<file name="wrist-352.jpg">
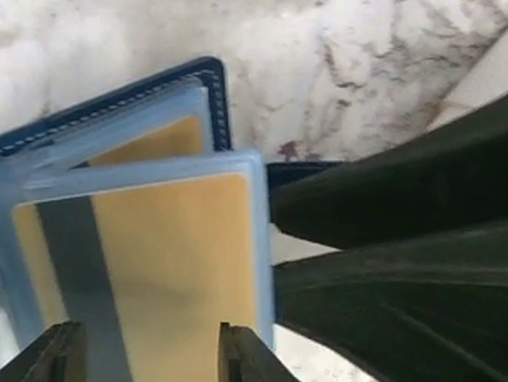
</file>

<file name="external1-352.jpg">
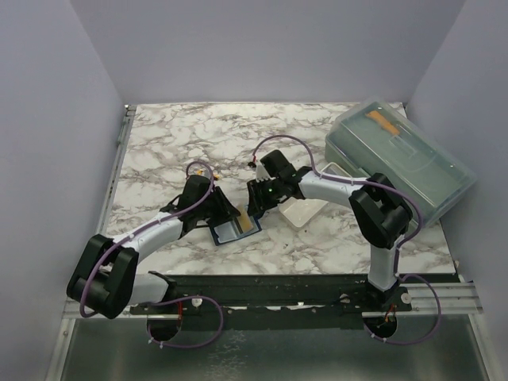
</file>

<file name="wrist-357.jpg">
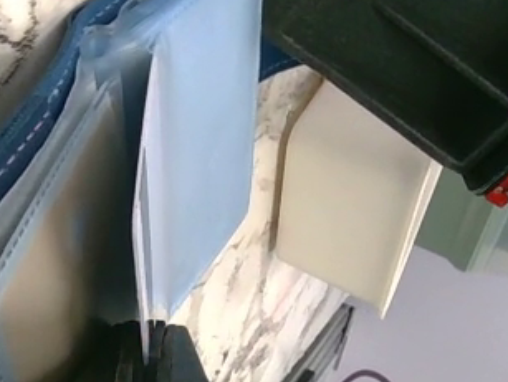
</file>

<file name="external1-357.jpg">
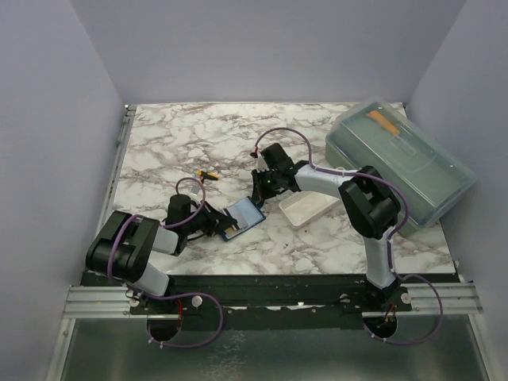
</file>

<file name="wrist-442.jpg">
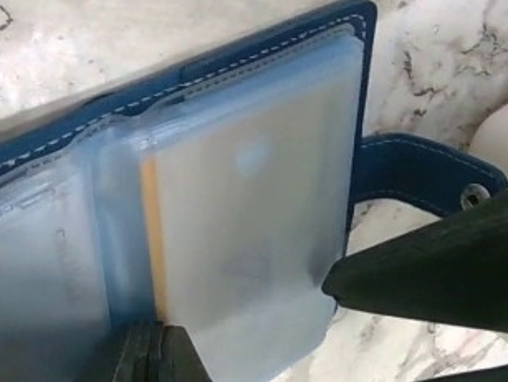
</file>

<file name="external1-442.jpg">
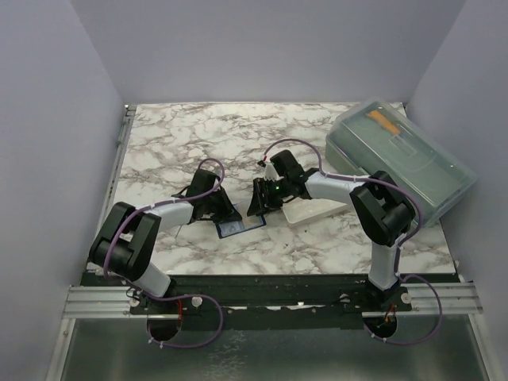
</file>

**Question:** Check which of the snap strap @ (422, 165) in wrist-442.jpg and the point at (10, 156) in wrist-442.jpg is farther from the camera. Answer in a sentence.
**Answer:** The farther one is the snap strap @ (422, 165) in wrist-442.jpg.

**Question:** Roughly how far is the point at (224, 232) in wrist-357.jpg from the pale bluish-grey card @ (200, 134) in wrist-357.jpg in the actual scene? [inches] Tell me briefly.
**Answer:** Around 1.7in, point to point.

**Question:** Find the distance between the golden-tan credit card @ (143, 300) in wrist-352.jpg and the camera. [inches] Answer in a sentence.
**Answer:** I'd say 6.2in.

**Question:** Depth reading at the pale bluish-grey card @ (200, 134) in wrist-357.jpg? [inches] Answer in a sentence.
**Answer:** Its depth is about 6.6in.

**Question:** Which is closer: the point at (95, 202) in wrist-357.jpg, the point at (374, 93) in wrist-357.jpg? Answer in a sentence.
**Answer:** The point at (95, 202) in wrist-357.jpg sits closer.

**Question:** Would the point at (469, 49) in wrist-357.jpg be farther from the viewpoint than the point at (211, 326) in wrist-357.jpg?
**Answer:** no

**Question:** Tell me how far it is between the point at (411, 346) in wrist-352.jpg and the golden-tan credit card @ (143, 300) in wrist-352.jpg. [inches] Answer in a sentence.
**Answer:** The distance is about 2.8in.

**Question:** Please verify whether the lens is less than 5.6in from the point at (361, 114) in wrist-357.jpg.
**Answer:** no

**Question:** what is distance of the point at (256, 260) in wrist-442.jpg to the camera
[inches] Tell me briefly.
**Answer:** Close to 6.2in.

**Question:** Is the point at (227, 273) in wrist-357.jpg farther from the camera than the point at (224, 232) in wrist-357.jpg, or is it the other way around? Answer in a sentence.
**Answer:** The point at (227, 273) in wrist-357.jpg is further away.

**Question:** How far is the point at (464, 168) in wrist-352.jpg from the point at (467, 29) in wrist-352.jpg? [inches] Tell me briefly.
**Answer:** Estimated: 5.6in.

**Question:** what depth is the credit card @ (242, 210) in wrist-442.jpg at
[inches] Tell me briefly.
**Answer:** Somewhere near 5.7in.

